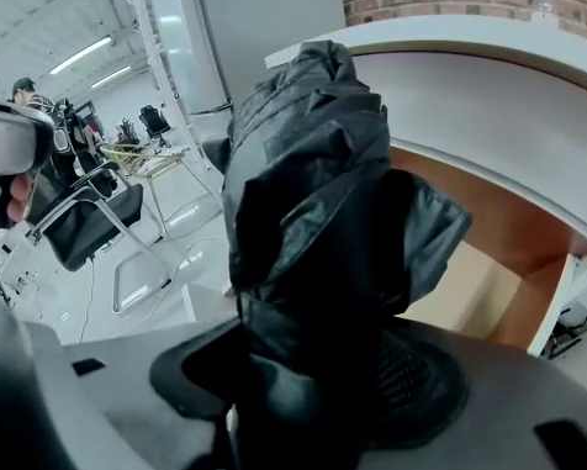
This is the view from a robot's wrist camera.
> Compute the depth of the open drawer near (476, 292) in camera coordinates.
Roughly 17 centimetres from the viewpoint.
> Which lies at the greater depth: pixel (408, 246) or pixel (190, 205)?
I think pixel (190, 205).
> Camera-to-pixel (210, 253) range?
About 100 centimetres from the camera.
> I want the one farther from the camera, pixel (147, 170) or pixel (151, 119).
That would be pixel (151, 119).
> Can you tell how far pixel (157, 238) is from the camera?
112 centimetres, roughly.
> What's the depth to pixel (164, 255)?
Approximately 102 centimetres.
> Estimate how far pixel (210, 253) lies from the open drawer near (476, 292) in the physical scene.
approx 108 centimetres
